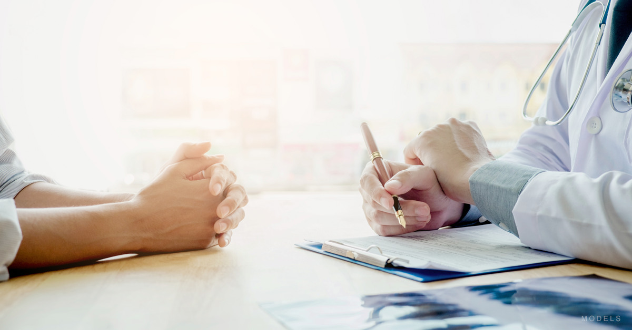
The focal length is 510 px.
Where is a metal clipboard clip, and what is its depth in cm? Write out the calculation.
Position in the image: (360, 254)
Edges: (322, 245), (407, 261)
Span in pixels = √((407 − 322)² + (261 − 245)²) = 86 px
True span ≈ 9.1 cm
Depth = focal length × true span / span in pixels = 510 × 9.1 / 86 = 54.0 cm
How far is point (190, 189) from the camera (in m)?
0.627
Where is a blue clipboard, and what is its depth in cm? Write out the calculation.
Position in the image: (425, 273)
Edges: (296, 245), (575, 261)
Span in pixels = √((575 − 296)² + (261 − 245)²) = 279 px
True span ≈ 26.1 cm
Depth = focal length × true span / span in pixels = 510 × 26.1 / 279 = 47.7 cm
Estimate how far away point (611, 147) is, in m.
0.677
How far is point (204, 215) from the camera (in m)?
0.617
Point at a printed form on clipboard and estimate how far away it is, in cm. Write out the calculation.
Position in the image: (443, 249)
Edges: (322, 247), (571, 258)
Span in pixels = √((571 − 322)² + (258 − 247)²) = 249 px
True span ≈ 27.2 cm
Depth = focal length × true span / span in pixels = 510 × 27.2 / 249 = 55.7 cm
